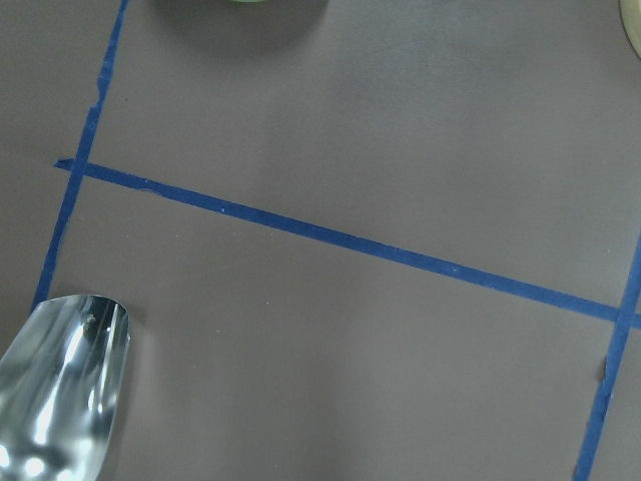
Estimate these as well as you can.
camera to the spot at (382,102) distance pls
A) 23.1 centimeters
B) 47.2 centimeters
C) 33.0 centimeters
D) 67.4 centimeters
C
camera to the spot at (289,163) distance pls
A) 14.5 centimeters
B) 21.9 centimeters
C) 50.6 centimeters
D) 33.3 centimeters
D
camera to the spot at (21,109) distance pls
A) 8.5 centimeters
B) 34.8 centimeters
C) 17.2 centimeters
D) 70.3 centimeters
B
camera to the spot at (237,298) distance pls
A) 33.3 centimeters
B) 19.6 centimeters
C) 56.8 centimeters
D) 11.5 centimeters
A
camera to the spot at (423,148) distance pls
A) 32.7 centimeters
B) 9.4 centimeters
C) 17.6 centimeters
A
